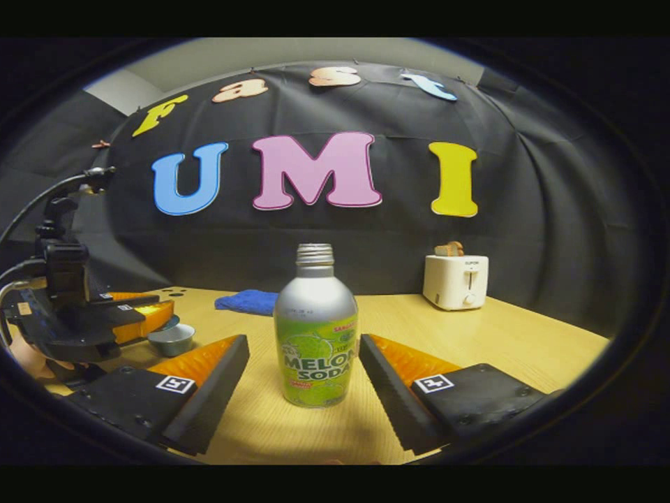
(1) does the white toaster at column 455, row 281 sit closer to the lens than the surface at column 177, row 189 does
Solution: Yes
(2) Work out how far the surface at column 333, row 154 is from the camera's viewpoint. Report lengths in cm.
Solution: 59.3 cm from the camera.
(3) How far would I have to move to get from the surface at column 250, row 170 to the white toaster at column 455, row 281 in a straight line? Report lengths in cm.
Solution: Looks like 65.7 cm.
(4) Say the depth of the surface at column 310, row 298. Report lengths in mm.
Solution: Close to 155 mm.
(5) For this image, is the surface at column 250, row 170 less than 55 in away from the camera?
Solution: Yes
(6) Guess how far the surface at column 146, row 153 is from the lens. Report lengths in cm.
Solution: The depth is 56.0 cm.
